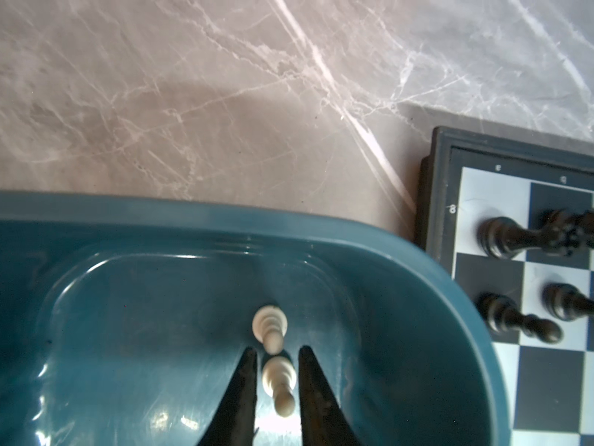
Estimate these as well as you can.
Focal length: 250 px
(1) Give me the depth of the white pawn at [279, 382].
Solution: 0.106 m
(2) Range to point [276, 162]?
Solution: 0.122 m
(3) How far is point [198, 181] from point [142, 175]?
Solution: 0.025 m
